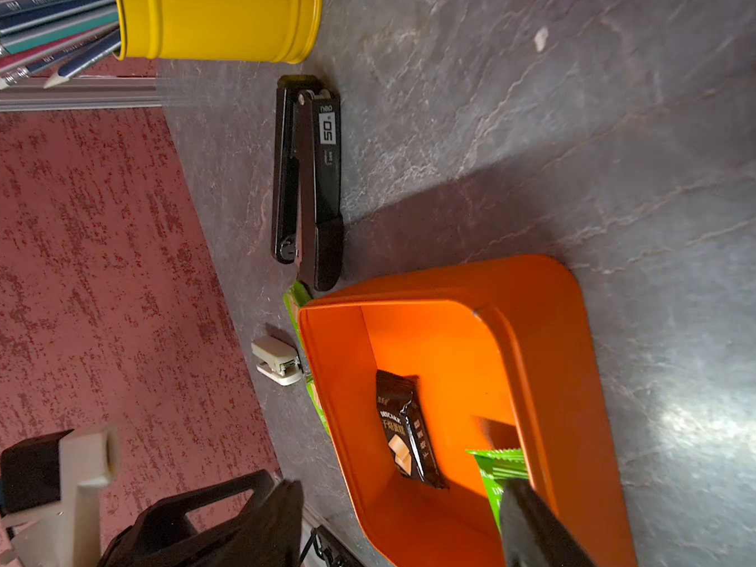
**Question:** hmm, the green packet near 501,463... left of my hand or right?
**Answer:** Right, I think.

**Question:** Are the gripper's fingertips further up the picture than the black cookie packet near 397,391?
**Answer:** No.

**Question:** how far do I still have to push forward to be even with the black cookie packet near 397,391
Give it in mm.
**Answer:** Approximately 166 millimetres.

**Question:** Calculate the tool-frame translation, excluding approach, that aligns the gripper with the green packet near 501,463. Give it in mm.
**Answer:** The gripper should go 59 millimetres right and 92 millimetres down.

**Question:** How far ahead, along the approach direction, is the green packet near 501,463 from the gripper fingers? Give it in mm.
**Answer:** Something like 90 millimetres.

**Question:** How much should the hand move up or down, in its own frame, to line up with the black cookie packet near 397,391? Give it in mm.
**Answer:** You'd move 108 millimetres down.

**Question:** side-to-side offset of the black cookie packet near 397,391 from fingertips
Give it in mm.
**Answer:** About 1 millimetre to the left.

